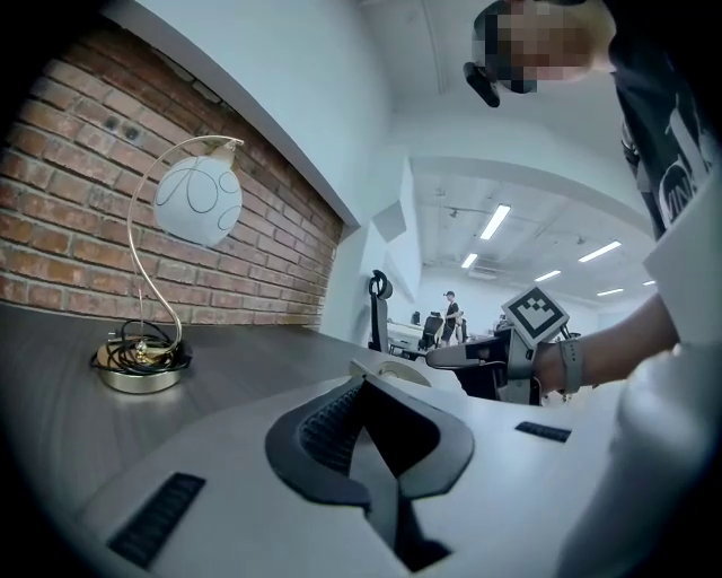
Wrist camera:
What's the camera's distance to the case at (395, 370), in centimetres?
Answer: 36.6cm.
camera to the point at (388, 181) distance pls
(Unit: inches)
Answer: 40.5in.
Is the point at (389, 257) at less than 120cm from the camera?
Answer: Nope.
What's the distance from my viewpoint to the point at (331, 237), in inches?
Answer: 40.0in.
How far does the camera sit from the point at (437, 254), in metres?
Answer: 5.061m.
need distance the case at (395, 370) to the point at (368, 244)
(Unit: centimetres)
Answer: 85.1cm.
